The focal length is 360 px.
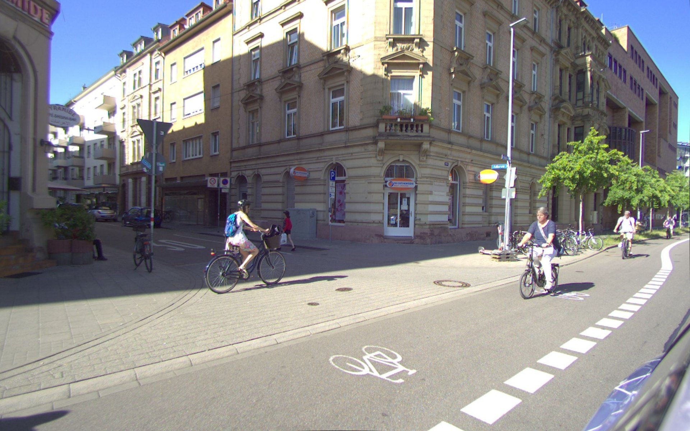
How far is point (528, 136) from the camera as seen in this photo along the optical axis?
2244 cm

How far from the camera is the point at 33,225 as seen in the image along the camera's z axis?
27.9 feet

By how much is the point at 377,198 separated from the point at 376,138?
2.62 meters

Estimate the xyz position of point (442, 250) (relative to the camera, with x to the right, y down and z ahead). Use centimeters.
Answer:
(394, 145, 1375)

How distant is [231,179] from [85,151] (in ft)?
115

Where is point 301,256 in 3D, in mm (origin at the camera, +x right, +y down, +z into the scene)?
(-1297, 1447, 11886)

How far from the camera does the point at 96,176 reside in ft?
129

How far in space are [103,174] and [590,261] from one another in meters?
43.1

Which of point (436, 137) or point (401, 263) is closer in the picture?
point (401, 263)

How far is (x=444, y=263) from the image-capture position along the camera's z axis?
35.4 ft

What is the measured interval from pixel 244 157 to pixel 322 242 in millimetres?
9457

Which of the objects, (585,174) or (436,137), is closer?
(436,137)

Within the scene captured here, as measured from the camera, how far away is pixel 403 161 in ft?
53.7

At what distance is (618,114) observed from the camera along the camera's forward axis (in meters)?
38.9

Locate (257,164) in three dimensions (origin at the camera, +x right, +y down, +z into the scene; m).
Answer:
(-5.13, -2.80, 21.98)

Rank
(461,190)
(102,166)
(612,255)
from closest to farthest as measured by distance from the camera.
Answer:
1. (612,255)
2. (461,190)
3. (102,166)

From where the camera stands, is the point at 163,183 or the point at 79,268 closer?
the point at 79,268

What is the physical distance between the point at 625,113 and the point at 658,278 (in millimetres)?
39213

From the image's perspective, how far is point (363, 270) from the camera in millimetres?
9159

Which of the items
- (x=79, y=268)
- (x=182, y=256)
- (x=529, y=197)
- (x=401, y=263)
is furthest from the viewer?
(x=529, y=197)

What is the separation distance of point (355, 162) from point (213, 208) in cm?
1379

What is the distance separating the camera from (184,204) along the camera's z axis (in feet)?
92.5

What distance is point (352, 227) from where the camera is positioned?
16891mm
